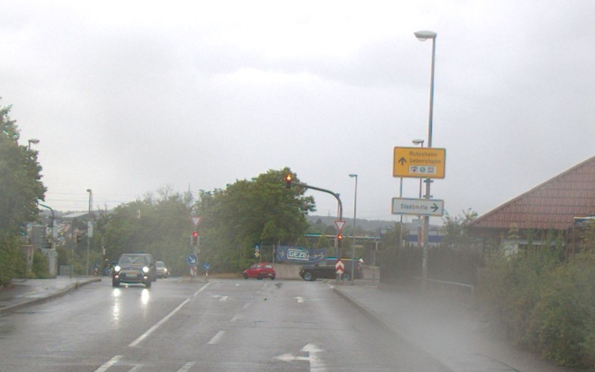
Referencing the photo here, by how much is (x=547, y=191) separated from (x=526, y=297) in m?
22.9

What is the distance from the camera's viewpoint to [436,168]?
31730 mm

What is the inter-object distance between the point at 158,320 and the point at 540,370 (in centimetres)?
1139

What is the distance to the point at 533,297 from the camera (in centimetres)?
1596

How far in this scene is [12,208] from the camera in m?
34.4

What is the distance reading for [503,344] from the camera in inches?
637

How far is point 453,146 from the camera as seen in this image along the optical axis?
31553mm

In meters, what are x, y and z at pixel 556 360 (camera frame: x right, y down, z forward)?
(3.47, 2.21, 13.71)

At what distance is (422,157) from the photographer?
104 ft

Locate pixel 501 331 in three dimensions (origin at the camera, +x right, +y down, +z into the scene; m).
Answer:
(3.62, 2.45, 18.23)

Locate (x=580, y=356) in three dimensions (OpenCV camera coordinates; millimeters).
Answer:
(3688, 2112, 13354)

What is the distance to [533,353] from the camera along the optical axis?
14.9 m

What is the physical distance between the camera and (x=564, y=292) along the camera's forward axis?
13.5 meters

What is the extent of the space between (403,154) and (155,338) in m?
15.5

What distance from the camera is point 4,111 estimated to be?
55.7 m
